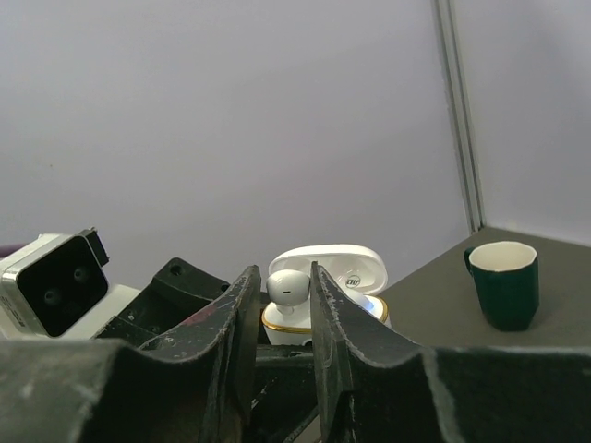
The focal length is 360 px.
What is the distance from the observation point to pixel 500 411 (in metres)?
0.031

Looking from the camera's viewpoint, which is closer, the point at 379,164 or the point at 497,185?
the point at 379,164

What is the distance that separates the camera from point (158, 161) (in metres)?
0.542

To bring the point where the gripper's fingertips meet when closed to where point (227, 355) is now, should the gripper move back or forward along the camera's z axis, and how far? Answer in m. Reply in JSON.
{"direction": "back", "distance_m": 0.077}

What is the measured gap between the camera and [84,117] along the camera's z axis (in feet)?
1.605

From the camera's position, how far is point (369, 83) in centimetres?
68.5

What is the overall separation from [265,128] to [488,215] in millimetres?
577

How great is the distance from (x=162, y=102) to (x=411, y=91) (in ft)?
1.586

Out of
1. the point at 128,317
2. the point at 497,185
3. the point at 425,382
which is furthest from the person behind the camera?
the point at 497,185

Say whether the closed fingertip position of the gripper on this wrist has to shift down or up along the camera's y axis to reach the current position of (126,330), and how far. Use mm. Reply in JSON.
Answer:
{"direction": "down", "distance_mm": 31}

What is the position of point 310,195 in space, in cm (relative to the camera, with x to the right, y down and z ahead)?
(2.8, -5.4, 66.9)

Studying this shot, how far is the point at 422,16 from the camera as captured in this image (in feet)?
2.332

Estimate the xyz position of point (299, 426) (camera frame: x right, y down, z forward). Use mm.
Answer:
(2, 89, 158)

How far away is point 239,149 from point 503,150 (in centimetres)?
55.0

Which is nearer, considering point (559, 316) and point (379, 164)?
point (559, 316)

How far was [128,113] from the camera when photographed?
0.512 metres

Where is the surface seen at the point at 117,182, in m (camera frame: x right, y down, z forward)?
(-0.258, -0.061, 0.523)

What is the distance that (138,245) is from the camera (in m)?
0.553

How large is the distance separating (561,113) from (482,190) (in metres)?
0.238

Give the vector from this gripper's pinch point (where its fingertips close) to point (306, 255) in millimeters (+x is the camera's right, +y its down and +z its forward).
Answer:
(8, -7, 10)

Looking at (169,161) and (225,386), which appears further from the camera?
(169,161)

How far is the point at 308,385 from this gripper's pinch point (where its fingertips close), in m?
0.048

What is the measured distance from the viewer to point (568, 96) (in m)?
0.611

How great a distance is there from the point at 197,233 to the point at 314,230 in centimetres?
21.8

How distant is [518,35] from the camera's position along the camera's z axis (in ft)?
2.096

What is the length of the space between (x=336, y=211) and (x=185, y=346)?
0.639m

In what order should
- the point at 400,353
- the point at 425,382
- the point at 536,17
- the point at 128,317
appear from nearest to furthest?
the point at 425,382, the point at 400,353, the point at 128,317, the point at 536,17
